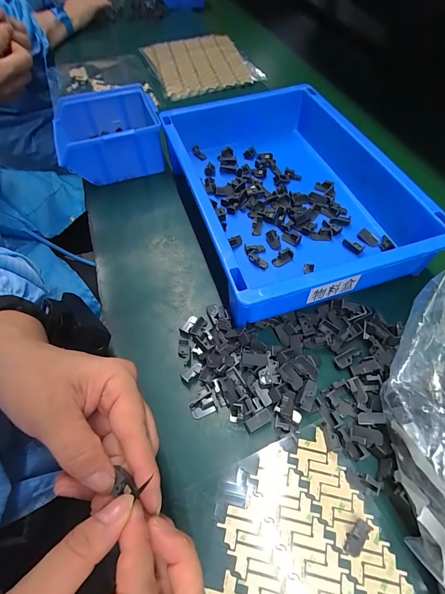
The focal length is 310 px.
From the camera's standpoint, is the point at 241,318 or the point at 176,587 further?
the point at 241,318

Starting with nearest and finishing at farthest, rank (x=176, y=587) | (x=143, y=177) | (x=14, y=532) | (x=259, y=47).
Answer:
(x=176, y=587)
(x=14, y=532)
(x=143, y=177)
(x=259, y=47)

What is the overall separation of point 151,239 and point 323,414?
266mm

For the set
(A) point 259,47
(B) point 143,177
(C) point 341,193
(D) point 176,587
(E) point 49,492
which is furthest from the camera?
(A) point 259,47

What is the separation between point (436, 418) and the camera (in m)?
0.193

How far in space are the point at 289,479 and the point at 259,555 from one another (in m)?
0.050

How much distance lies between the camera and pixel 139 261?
1.159 ft

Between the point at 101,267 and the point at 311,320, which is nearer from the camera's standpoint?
the point at 311,320

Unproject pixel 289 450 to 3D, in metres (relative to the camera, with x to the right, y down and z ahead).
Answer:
(0.051, 0.117, 0.232)

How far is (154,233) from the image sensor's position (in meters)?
0.380

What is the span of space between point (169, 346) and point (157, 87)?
0.516 meters

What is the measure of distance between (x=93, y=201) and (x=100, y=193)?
0.052 feet

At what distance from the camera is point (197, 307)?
312mm

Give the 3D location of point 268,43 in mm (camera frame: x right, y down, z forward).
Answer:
(107, -585, 736)

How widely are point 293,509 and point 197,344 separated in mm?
147

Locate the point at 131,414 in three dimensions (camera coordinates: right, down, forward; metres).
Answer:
(-0.051, 0.066, 0.173)

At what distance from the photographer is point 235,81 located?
22.73 inches

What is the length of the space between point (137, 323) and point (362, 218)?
0.284 meters

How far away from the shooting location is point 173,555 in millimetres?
145

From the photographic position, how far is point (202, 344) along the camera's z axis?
0.285 metres

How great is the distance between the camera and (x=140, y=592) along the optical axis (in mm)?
127

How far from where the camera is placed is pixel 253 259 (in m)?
0.323

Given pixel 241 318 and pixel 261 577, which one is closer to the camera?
pixel 261 577
